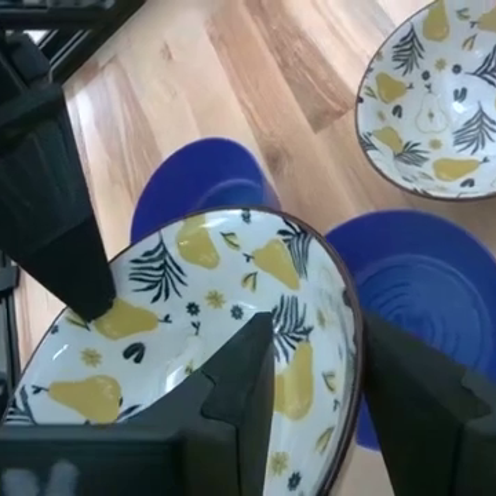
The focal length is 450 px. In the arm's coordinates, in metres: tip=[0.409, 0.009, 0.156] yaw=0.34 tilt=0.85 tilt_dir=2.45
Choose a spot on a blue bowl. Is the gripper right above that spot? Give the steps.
Blue bowl: pixel (429, 274)
Spot straight below the gripper: (445, 373)
Offset right in the image ~ -0.002 m
Offset up in the image ~ 0.056 m
Image right, in the arm's axes = (cos(yaw), sin(yaw)) = (cos(0.34), sin(0.34)) = (0.943, 0.333)
Image up, in the arm's axes = (-sin(yaw), cos(yaw)) = (-0.333, 0.943)
Move = offset right * image right + offset up * image up = -0.002 * (0.943, 0.333) + 0.056 * (-0.333, 0.943) = (-0.021, 0.052) m
New position = tip + move = (0.409, 0.009) + (-0.021, 0.052) = (0.388, 0.061) m
Distance to move = sqrt((-0.021)**2 + 0.052**2) = 0.056 m
Lined up (within 0.02 m)? 0.056 >= 0.02, so no
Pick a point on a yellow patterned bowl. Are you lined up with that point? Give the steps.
Yellow patterned bowl: pixel (493, 81)
Spot straight below the gripper: (445, 373)
Offset right in the image ~ 0.051 m
Offset up in the image ~ 0.159 m
Image right, in the arm's axes = (cos(yaw), sin(yaw)) = (cos(0.34), sin(0.34)) = (0.943, 0.333)
Image up, in the arm's axes = (-sin(yaw), cos(yaw)) = (-0.333, 0.943)
Move = offset right * image right + offset up * image up = 0.051 * (0.943, 0.333) + 0.159 * (-0.333, 0.943) = (-0.005, 0.167) m
New position = tip + move = (0.409, 0.009) + (-0.005, 0.167) = (0.404, 0.176) m
Distance to move = sqrt((-0.005)**2 + 0.167**2) = 0.167 m
Lined up (within 0.02 m)? 0.167 >= 0.02, so no
